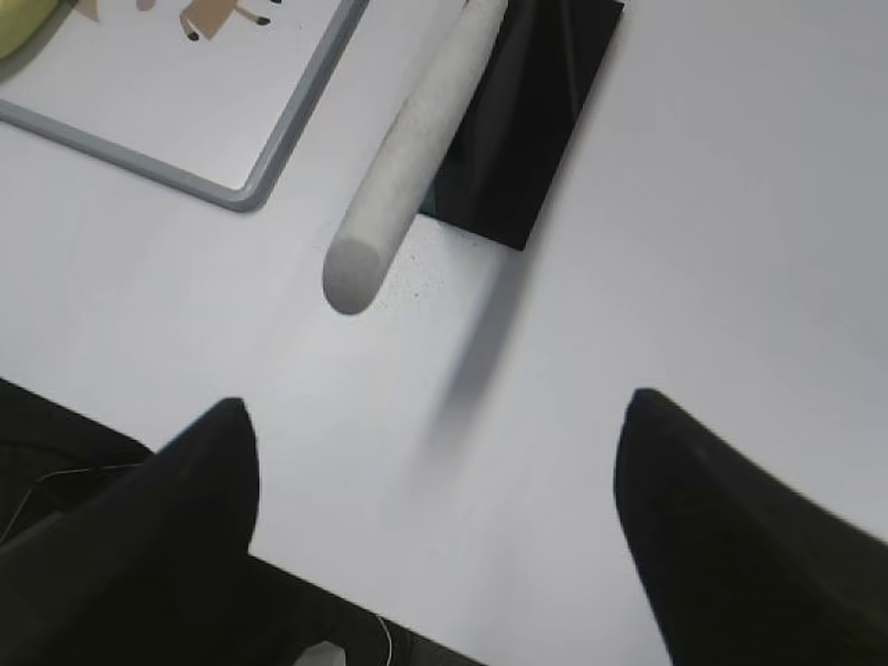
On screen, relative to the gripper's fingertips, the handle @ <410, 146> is higher.
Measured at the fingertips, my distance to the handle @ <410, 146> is 11.0 centimetres.
